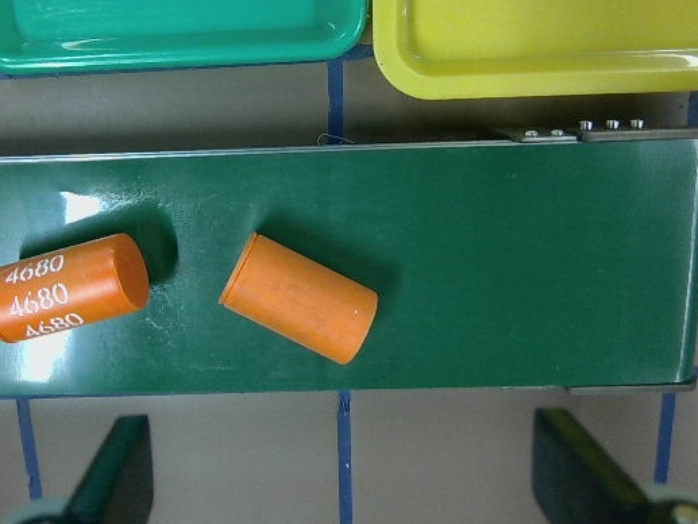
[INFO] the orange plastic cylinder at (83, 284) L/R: Left.
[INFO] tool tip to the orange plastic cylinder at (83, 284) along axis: 188mm.
